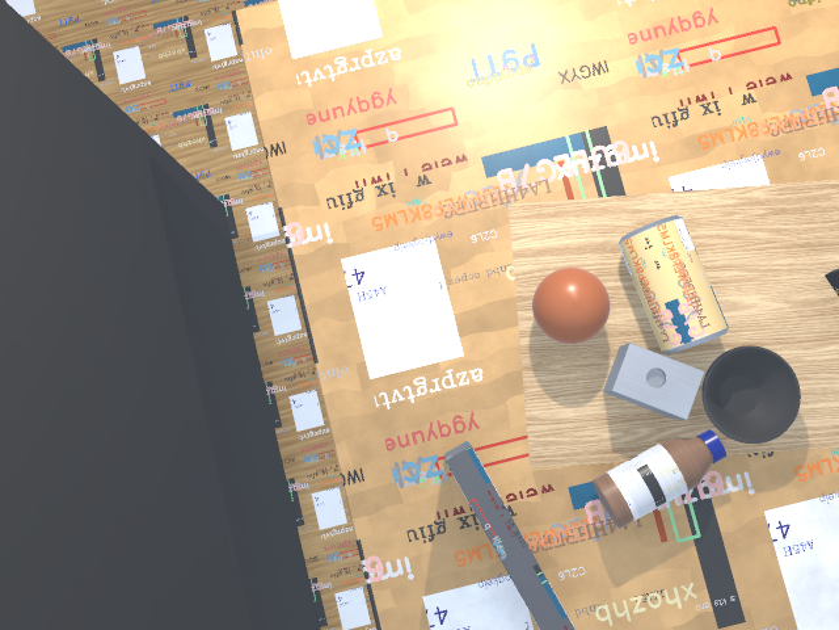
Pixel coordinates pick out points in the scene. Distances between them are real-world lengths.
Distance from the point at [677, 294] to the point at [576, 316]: 3.8 inches
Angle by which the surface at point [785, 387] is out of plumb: 33°
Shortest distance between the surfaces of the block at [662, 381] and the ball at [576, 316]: 1.1 inches
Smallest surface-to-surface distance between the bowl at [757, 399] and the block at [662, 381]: 0.2 inches
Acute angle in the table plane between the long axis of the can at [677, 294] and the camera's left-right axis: 70°
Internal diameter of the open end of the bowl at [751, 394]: 3.5 inches
